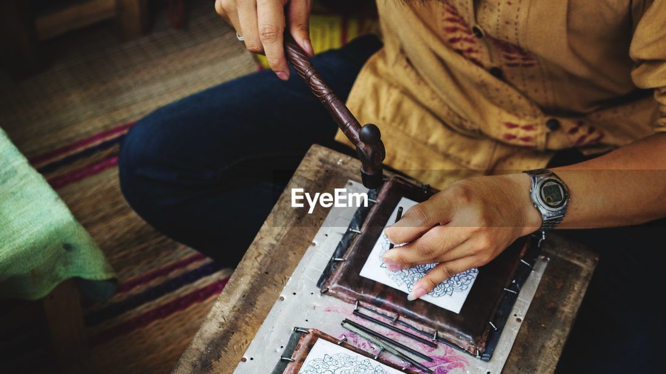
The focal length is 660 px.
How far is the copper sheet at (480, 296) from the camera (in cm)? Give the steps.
Edges: (336, 248), (492, 326)
Real size: about 24.0 cm
Size in the image = sqrt((492 - 336)^2 + (326 - 248)^2) = 174 px
Depth = focal length * real size / size in the image = 660 * 24.0 / 174 = 91.0 cm
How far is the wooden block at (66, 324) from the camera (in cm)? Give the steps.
Edges: (60, 283), (78, 356)
Real size: about 14.0 cm
Size in the image = sqrt((78 - 60)^2 + (356 - 283)^2) = 75 px
Depth = focal length * real size / size in the image = 660 * 14.0 / 75 = 123.2 cm
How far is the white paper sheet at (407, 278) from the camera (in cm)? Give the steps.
Edges: (379, 234), (475, 280)
Real size: about 14.7 cm
Size in the image = sqrt((475 - 379)^2 + (280 - 234)^2) = 106 px
Depth = focal length * real size / size in the image = 660 * 14.7 / 106 = 91.5 cm
